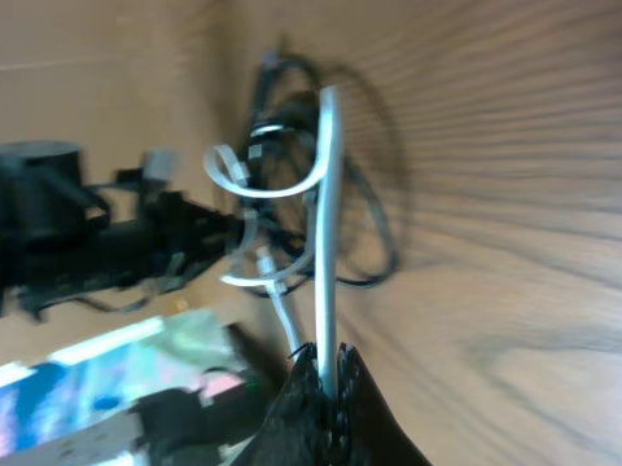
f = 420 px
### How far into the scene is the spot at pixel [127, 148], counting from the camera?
Around 93.1 centimetres

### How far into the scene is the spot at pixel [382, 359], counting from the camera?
Around 26.4 centimetres

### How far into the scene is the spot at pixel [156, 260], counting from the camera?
Around 36.7 centimetres

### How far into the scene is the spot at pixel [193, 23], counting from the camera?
Around 42.1 centimetres

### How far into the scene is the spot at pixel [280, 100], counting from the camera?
Around 28.9 centimetres

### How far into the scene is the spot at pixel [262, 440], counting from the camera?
Around 6.2 centimetres

